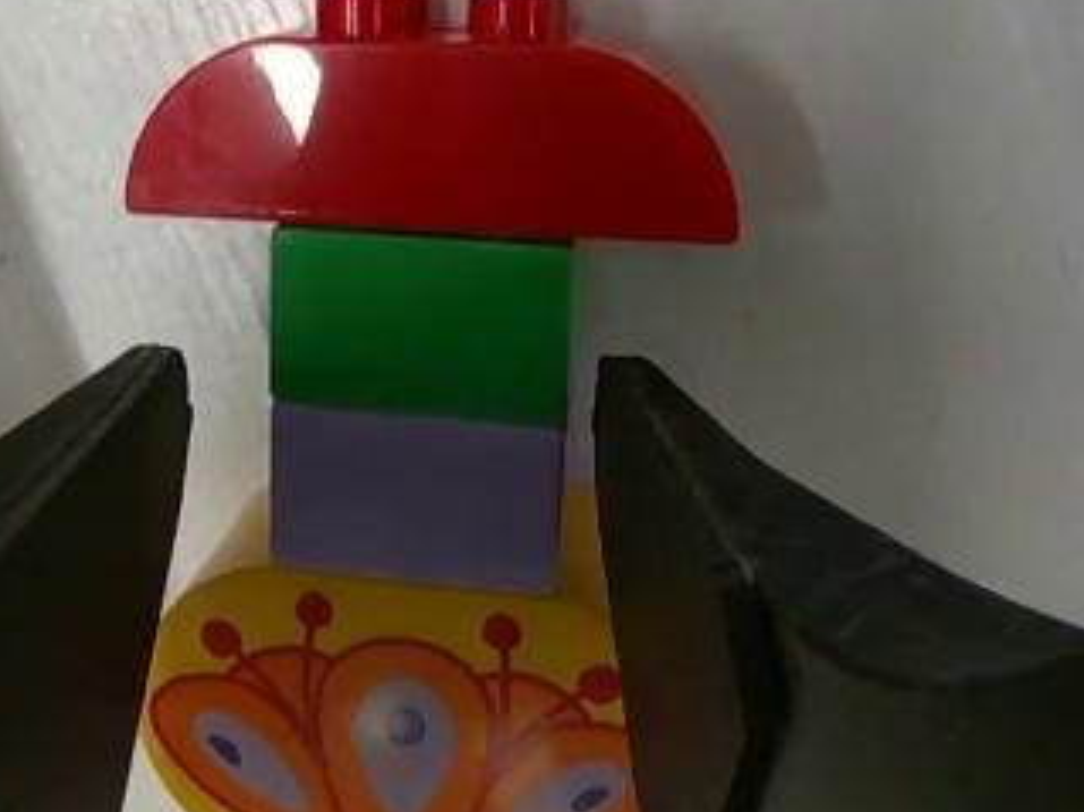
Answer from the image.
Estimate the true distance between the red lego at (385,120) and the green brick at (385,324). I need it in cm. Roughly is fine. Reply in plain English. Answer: The estimated distance from the green brick at (385,324) to the red lego at (385,120) is 2 cm.
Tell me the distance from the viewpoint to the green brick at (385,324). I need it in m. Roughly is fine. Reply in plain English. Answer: From the viewpoint of this photo, the green brick at (385,324) is 0.14 m away.
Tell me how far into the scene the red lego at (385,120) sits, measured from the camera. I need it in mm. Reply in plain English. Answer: In this image, the depth of the red lego at (385,120) is roughly 136 mm.
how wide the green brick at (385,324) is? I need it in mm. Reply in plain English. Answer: The green brick at (385,324) measures 18 mm across.
